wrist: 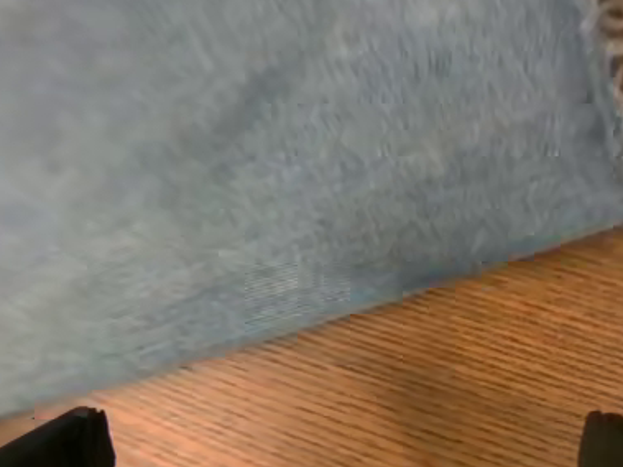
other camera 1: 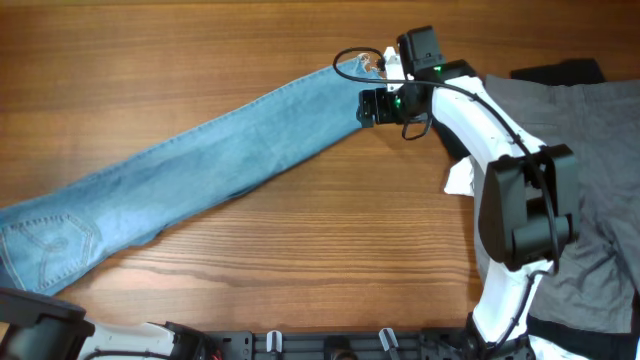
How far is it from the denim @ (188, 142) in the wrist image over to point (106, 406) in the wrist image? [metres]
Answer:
0.09 m
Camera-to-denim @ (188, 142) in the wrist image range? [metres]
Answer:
0.16 m
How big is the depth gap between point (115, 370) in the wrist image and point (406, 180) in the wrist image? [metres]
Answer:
0.04 m
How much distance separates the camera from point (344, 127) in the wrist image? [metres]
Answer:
0.14 m
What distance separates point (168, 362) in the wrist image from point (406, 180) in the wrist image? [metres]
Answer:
0.09 m
